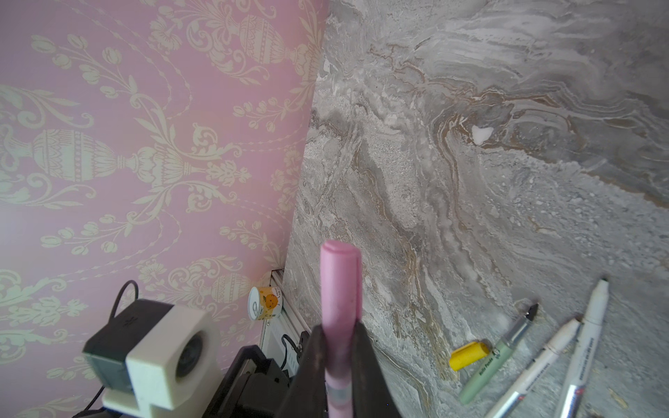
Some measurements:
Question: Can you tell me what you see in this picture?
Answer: A gripper holds a pink-capped marker above a grey marbled surface where other markers and a small yellow cap lie, next to pink wallpaper with an ornate cream pattern and a white camera-like device.

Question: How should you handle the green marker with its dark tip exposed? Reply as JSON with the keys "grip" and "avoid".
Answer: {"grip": "hold it gently around the green barrel", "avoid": "touching the exposed dark tip or dragging it across the surface"}

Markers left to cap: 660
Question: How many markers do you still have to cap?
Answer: 660 markers

Question: How much farther off is the point at <254, 381> than the point at <362, 350>?
Answer: 80mm.

Question: For my depth test, please say which of the point at <76, 78> and the pink cap located at <340, 286> is the farther object.
Answer: The point at <76, 78>.

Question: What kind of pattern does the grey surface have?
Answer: Swirling, marble-like veins

